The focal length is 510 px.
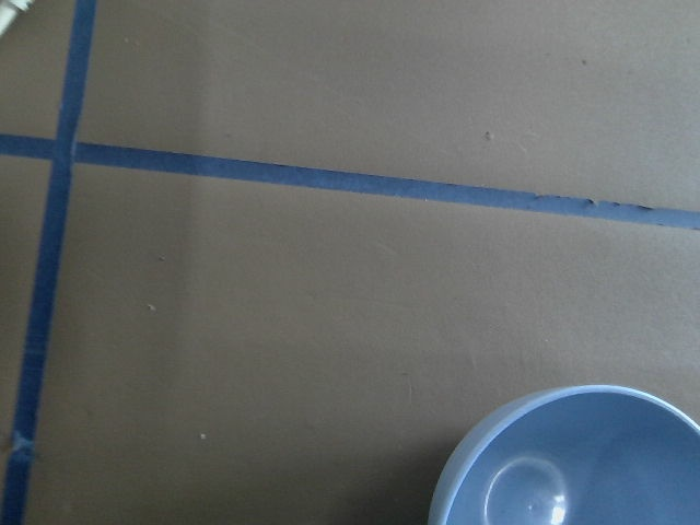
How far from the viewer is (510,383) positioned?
0.829 feet

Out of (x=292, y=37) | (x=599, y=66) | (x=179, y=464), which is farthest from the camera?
(x=599, y=66)

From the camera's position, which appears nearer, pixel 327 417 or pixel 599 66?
pixel 327 417

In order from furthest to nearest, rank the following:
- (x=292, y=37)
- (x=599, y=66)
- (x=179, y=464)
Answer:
(x=599, y=66)
(x=292, y=37)
(x=179, y=464)

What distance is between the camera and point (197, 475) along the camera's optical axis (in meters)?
0.231

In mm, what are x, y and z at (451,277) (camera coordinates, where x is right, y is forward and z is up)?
(50, 254, -6)

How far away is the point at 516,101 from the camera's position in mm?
268

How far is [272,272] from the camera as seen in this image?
24.4 centimetres

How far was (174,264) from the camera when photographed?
239mm

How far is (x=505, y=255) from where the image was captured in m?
0.259

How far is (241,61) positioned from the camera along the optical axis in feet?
0.827

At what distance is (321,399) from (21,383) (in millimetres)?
134

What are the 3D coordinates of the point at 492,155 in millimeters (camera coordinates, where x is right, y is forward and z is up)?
(74, 264, 57)

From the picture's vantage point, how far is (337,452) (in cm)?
24.0

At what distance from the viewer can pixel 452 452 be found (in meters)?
0.246

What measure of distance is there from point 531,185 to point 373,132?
0.086 metres

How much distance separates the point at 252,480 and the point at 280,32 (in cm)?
21.8

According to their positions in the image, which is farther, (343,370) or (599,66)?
(599,66)

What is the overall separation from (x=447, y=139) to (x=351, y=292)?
0.306 ft

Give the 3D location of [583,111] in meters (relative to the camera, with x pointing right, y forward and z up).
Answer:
(0.125, 0.273, 0.083)

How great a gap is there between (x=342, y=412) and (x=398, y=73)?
17.2 centimetres

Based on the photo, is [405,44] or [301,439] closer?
[301,439]

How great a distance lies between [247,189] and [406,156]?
0.266ft
